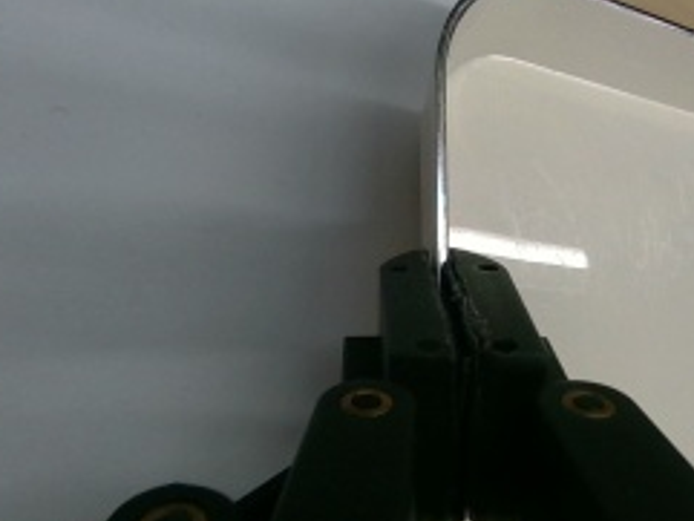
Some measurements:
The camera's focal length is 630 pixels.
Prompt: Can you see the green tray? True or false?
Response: False

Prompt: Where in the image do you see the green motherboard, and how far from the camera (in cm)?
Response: No green motherboard in view

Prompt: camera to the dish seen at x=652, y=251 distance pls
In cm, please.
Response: 17.6 centimeters

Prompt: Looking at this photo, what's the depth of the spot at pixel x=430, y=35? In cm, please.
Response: 16.8 centimeters

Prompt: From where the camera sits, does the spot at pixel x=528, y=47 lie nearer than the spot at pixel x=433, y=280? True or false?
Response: False

